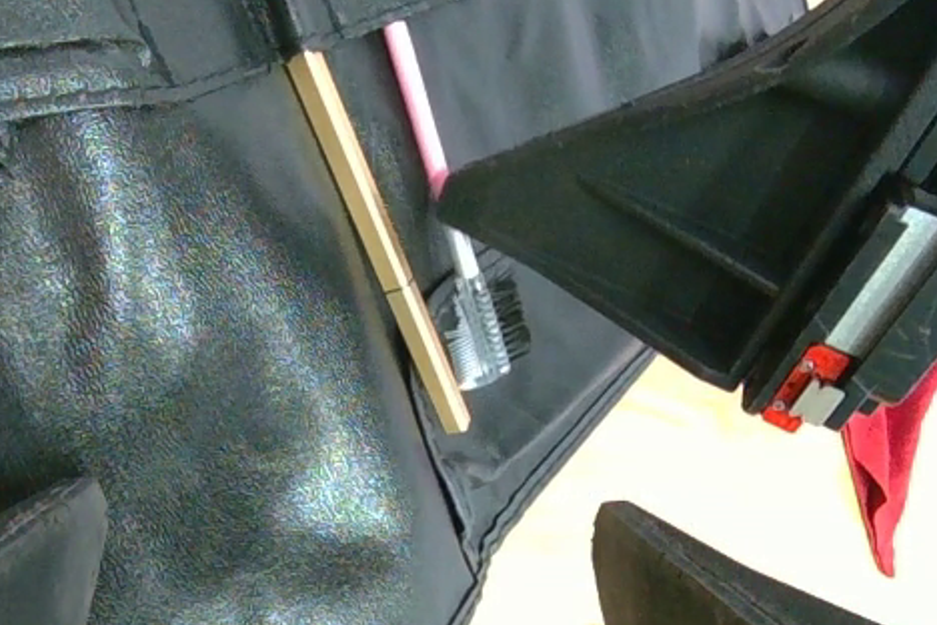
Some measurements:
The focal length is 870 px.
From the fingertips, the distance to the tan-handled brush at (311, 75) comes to 3.6 in.
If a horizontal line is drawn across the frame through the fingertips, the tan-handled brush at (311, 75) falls above it.
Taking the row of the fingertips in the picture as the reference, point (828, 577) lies below it.
